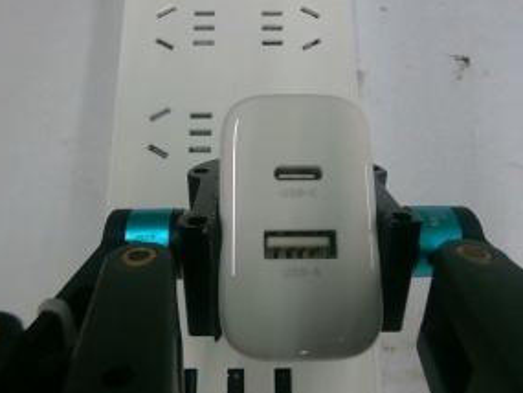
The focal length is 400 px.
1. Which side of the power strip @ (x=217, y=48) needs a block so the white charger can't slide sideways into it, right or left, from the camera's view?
right
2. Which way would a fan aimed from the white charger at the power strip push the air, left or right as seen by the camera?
left
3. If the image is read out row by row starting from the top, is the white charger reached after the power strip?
yes
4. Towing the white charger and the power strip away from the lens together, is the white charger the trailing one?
yes
